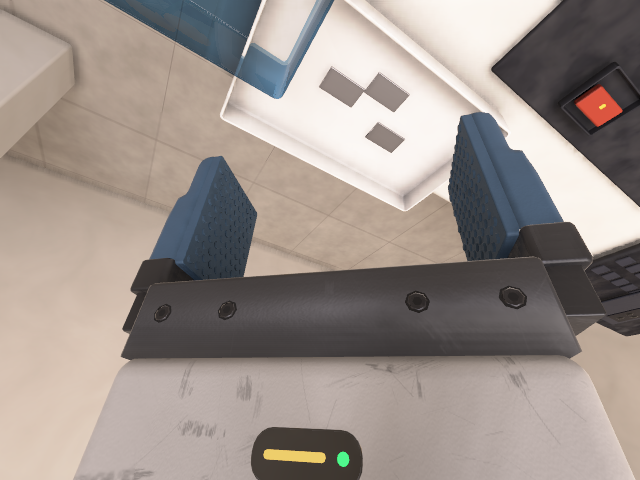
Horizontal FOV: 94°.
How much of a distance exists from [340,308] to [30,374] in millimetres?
1766

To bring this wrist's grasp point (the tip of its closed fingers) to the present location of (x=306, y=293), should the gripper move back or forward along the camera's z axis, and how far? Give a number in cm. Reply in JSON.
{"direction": "back", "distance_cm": 6.0}

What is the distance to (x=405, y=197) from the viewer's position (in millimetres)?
608

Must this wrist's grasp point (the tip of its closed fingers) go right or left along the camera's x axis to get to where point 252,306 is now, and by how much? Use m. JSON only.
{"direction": "left", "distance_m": 0.024}

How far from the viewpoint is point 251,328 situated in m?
0.066

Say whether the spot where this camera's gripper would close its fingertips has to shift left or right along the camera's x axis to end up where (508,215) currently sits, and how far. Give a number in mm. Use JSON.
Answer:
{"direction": "right", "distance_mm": 40}

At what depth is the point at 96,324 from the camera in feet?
4.689

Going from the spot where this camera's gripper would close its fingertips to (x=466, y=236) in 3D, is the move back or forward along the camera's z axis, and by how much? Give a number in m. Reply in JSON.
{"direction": "back", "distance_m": 0.018}

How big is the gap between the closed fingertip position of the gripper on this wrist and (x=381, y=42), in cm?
35.3

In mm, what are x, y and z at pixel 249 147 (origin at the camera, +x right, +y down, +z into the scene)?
(-345, -453, 1457)

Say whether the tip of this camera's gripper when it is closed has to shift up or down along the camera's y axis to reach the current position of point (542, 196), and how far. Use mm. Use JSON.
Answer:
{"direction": "down", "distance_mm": 17}

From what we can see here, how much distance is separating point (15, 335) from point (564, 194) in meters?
1.976

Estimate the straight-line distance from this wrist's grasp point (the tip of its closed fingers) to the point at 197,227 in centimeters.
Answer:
6.2

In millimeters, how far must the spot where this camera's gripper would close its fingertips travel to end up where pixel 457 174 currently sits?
47

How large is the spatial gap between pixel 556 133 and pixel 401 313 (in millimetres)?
609

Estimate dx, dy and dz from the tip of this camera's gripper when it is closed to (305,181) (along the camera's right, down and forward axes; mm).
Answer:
(-88, -291, 1498)

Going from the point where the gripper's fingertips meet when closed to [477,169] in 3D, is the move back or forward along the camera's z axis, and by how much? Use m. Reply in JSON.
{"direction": "back", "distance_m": 0.037}

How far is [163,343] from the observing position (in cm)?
6.9

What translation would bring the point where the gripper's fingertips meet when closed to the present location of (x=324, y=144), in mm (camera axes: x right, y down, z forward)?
(-1, -139, 394)

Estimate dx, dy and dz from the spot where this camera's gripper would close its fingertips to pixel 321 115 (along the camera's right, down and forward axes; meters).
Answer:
(-0.006, -0.171, 0.348)
